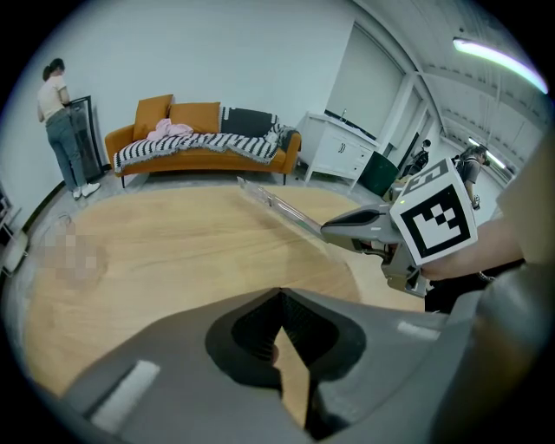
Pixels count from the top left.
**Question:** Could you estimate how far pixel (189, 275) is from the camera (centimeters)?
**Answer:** 15.8cm

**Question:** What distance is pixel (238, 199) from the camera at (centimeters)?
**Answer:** 30.1cm

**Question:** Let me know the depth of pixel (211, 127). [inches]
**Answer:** 39.8in

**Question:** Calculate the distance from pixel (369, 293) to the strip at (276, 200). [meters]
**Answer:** 0.258m

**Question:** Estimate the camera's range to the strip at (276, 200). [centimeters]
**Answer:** 25.5cm

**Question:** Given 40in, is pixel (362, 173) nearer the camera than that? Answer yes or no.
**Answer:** No

